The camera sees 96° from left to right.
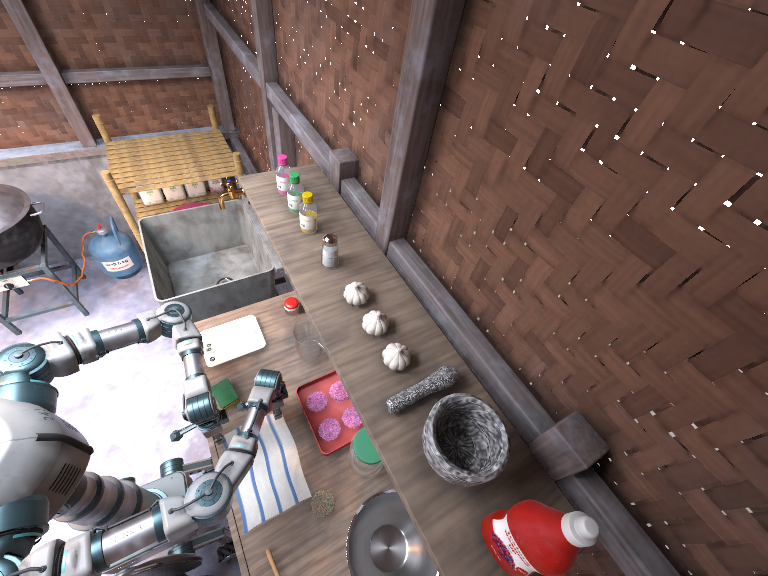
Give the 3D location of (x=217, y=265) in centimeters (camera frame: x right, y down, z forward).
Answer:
(-93.6, -12.6, 194.6)

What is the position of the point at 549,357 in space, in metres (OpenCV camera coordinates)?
(0.286, 0.120, 0.597)

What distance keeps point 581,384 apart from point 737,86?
416 mm

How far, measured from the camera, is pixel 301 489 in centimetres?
108.3

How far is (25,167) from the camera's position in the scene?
1.985 meters

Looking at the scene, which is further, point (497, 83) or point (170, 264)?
point (170, 264)

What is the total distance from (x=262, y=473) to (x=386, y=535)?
1.395 feet

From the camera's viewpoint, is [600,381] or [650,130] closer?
[650,130]

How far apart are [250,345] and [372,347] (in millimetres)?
828

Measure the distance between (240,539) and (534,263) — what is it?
1095mm

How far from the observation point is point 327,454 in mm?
1134

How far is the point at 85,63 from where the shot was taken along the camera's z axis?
186.0 cm

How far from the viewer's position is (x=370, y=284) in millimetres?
802

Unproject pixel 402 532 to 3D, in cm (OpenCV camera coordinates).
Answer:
(5.6, 73.9, 104.6)

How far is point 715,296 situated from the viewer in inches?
14.54

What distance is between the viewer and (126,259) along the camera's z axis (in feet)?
7.679

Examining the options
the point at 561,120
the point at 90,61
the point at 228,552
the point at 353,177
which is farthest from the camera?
the point at 90,61

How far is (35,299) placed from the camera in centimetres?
225.9

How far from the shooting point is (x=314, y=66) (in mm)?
1043

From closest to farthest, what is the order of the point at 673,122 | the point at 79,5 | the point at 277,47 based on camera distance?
1. the point at 673,122
2. the point at 277,47
3. the point at 79,5

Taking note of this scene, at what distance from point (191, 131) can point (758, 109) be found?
273.4cm

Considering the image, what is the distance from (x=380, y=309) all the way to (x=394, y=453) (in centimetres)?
29.5
